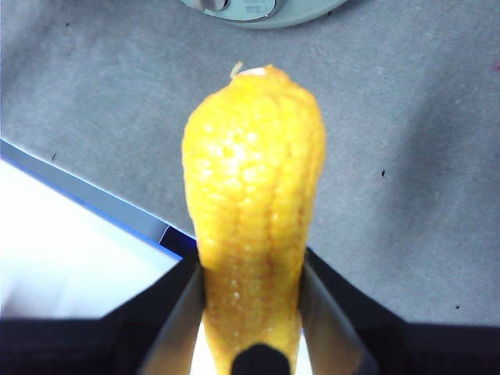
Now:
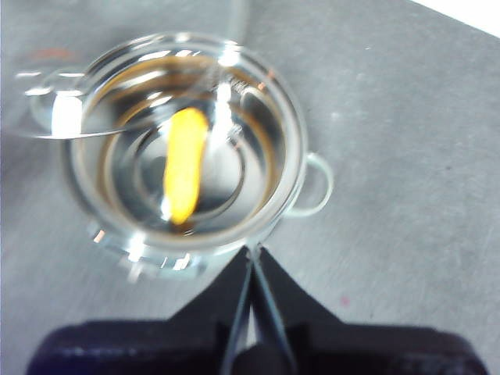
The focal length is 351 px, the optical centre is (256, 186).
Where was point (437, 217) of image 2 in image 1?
out of view
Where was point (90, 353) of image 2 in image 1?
on the gripper
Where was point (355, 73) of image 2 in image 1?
out of view
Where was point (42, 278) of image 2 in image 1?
[123, 58]
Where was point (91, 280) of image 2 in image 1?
[168, 58]
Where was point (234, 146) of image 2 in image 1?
out of view
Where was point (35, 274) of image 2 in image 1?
[117, 55]
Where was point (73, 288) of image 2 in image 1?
[152, 67]
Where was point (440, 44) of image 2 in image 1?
out of view
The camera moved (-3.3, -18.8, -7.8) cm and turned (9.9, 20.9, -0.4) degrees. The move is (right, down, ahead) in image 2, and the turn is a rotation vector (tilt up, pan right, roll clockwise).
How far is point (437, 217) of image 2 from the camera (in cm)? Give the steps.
Match in image 1: out of view, so can't triangulate
Depth ≈ 49.9 cm
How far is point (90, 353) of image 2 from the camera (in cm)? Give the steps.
Match in image 1: it moves with the camera, so can't triangulate
Depth ≈ 5.3 cm
